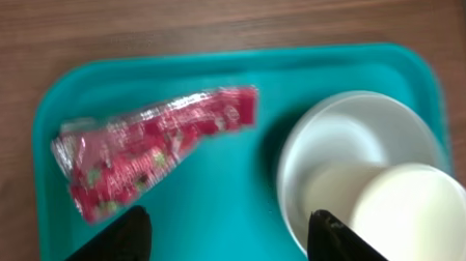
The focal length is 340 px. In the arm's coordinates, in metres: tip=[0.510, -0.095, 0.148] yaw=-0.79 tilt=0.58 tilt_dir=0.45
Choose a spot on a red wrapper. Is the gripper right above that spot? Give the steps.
Red wrapper: pixel (116, 158)
Going straight down, the gripper lands at: (186, 169)
Gap right in the picture ≈ -0.046 m
Gap up in the picture ≈ 0.009 m
Picture right, in the arm's axes = (cos(yaw), sin(yaw)) = (cos(-0.79), sin(-0.79)) = (0.704, -0.710)
Picture up, in the arm's axes = (-sin(yaw), cos(yaw)) = (0.710, 0.704)
Move = gap right · picture right + gap up · picture up = -0.046 · (0.704, -0.710) + 0.009 · (0.710, 0.704) = (-0.026, 0.039) m
New position = tip + move = (0.510, -0.095) + (-0.026, 0.039) = (0.484, -0.056) m
Length of the move = √((-0.026)² + 0.039²) = 0.047 m
Lined up (within 0.02 m)? 0.047 ≥ 0.02, so no
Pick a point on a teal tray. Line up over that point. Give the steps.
Teal tray: pixel (224, 248)
Going straight down, the gripper lands at: (186, 169)
Gap right in the picture ≈ 0.028 m
Gap up in the picture ≈ -0.057 m
Picture right, in the arm's axes = (cos(yaw), sin(yaw)) = (cos(-0.79), sin(-0.79)) = (0.704, -0.710)
Picture up, in the arm's axes = (-sin(yaw), cos(yaw)) = (0.710, 0.704)
Move = gap right · picture right + gap up · picture up = 0.028 · (0.704, -0.710) + (-0.057) · (0.710, 0.704) = (-0.021, -0.060) m
New position = tip + move = (0.510, -0.095) + (-0.021, -0.060) = (0.489, -0.155) m
Length of the move = √((-0.021)² + (-0.060)²) = 0.064 m
Lined up before the move (within 0.02 m)? 0.064 ≥ 0.02, so no
